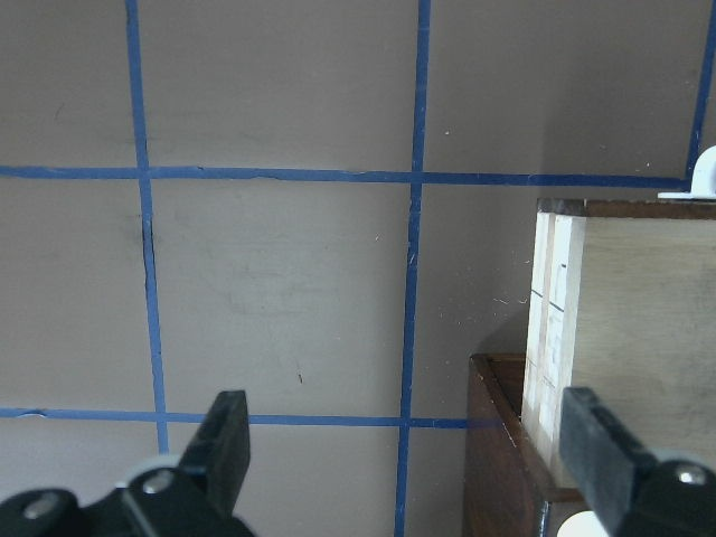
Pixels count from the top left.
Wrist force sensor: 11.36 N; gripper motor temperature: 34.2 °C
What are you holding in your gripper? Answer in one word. Nothing
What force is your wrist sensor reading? 11.36 N
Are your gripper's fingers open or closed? Open
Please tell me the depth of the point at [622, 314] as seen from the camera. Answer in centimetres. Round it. around 35 cm
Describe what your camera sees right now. Two black gripper fingers reach over a grey surface marked into a grid with blue tape, with a dark brown wooden piece and a pale wooden panel on the right.
